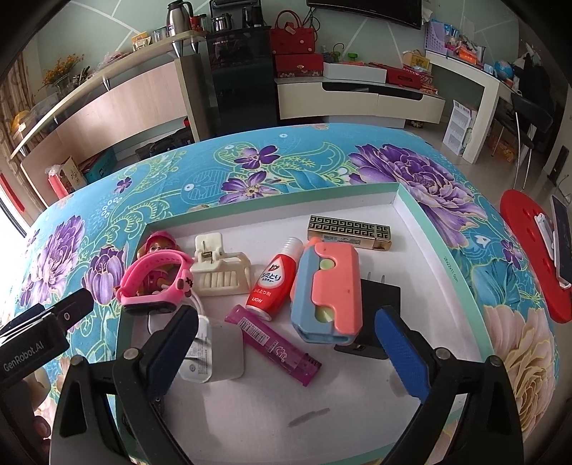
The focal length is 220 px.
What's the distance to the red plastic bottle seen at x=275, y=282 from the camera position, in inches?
6.5 inches from the camera.
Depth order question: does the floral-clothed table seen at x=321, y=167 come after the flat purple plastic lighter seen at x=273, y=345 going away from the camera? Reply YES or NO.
YES
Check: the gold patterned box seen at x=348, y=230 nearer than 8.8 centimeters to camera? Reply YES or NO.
NO
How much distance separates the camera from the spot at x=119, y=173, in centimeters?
33.3 centimeters, roughly.
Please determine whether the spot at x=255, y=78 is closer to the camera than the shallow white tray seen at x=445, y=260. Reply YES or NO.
NO
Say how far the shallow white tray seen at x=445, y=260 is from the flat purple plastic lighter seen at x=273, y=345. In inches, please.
Estimated: 6.6 inches.
